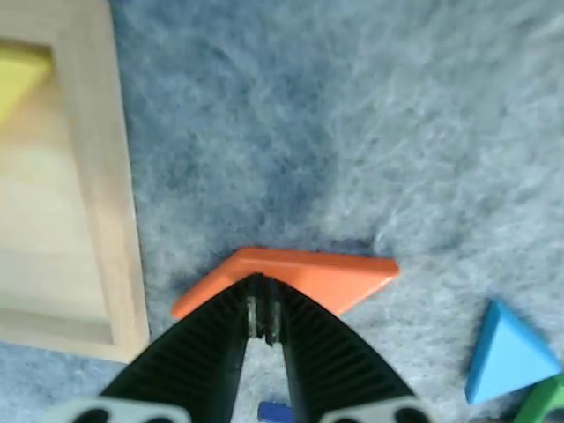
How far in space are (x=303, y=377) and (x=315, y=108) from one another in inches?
2.39

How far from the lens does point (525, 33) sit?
0.264 ft

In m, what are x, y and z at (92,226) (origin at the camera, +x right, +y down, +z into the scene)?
(-0.057, 0.004, 0.114)

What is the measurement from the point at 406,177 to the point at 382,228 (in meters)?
0.017

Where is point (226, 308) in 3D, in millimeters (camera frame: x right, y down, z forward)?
(-17, 25, 104)

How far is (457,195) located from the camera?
10.3 centimetres

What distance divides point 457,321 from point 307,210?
6.5cm

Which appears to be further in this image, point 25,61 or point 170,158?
point 170,158

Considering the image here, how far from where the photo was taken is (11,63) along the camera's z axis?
0.085 meters

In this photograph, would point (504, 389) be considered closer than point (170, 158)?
No

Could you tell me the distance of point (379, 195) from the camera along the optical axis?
0.346ft

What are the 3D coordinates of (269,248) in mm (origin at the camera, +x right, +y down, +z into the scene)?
(-7, 11, 120)

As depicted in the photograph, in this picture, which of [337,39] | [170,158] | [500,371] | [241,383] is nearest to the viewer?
[337,39]

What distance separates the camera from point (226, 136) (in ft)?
0.328

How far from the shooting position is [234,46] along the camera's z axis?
0.087 meters

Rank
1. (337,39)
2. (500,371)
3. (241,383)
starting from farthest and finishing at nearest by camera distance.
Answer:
1. (241,383)
2. (500,371)
3. (337,39)

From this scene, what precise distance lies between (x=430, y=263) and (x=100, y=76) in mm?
99

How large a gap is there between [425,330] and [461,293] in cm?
2.0

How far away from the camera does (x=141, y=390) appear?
78 mm

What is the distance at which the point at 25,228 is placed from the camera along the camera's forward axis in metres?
0.122

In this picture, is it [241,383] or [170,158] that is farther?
[241,383]

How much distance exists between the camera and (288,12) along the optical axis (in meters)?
0.083

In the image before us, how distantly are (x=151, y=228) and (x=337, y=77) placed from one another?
71mm
